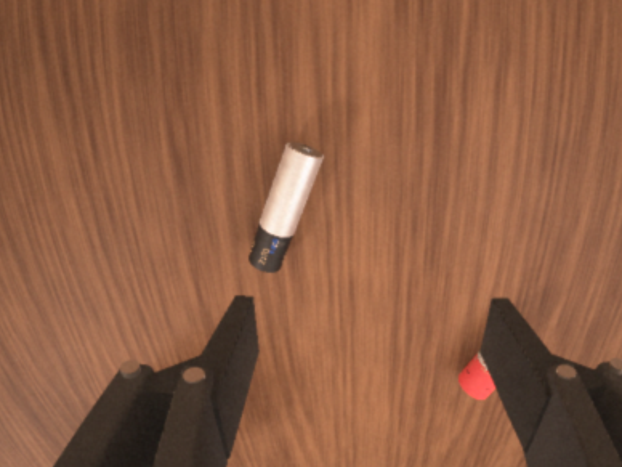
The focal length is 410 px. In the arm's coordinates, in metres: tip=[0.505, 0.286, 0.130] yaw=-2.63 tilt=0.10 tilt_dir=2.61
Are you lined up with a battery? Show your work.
Battery: pixel (284, 206)
Spot straight below the gripper: (350, 196)
Gap right in the image ≈ -0.032 m
Gap up in the image ≈ 0.003 m
Image right, in the arm's axes = (cos(yaw), sin(yaw)) = (cos(-2.63), sin(-2.63)) = (-0.872, -0.490)
Image up, in the arm's axes = (-sin(yaw), cos(yaw)) = (0.490, -0.872)
Move = gap right × image right + gap up × image up = -0.032 × (-0.872, -0.490) + 0.003 × (0.490, -0.872) = (0.029, 0.013) m
Goal = tip + move = (0.505, 0.286) + (0.029, 0.013) = (0.534, 0.299) m
Length of the move = √(0.029² + 0.013²) = 0.032 m
Lined up (within 0.02 m)? 0.032 ≥ 0.02, so no
